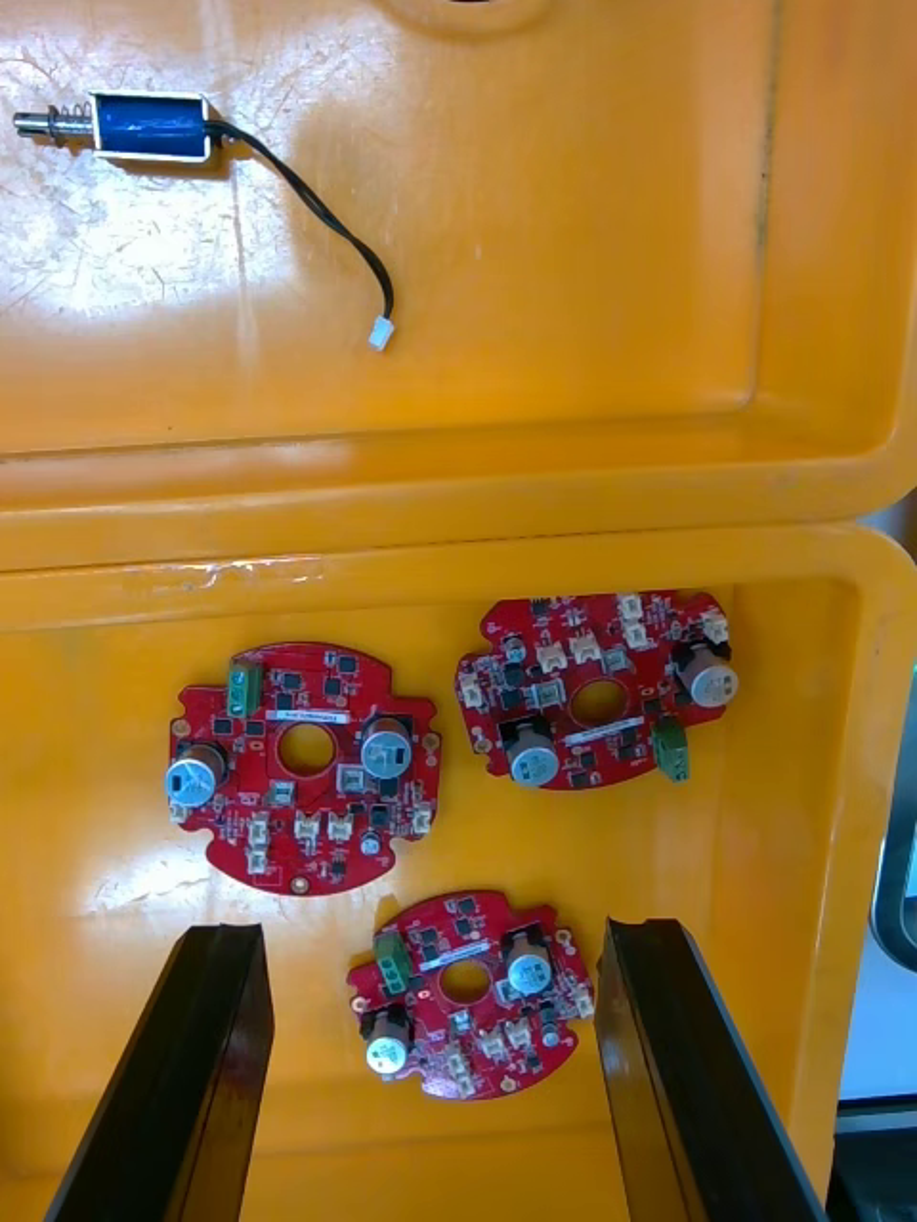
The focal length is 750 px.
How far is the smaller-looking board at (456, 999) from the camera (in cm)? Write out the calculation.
True size ~ 9.0 cm
Edges: (359, 1027), (582, 965)
Apparent size = sqrt((582 - 359)**2 + (1027 - 965)**2) = 231 px
Depth = focal length * true size / apparent size = 750 * 9.0 / 231 = 29.2 cm
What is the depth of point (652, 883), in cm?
28.8
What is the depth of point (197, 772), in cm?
23.6
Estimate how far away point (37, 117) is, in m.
0.194
